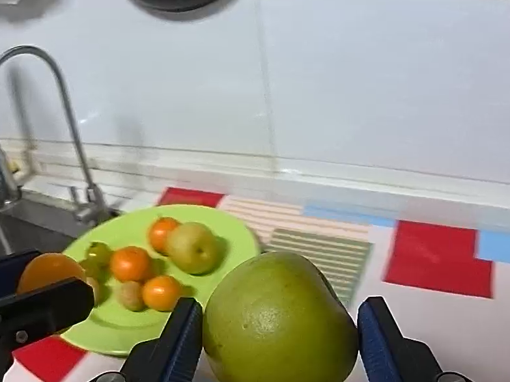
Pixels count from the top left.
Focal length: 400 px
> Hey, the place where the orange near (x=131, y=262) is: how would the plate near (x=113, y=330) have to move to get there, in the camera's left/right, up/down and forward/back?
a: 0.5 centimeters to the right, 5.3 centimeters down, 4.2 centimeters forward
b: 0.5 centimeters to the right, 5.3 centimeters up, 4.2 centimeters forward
b
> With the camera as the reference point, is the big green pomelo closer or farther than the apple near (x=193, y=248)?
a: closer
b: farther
a
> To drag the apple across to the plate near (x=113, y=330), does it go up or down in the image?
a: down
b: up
a
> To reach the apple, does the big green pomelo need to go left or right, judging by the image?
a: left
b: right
a
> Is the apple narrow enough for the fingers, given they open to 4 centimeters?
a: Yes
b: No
b
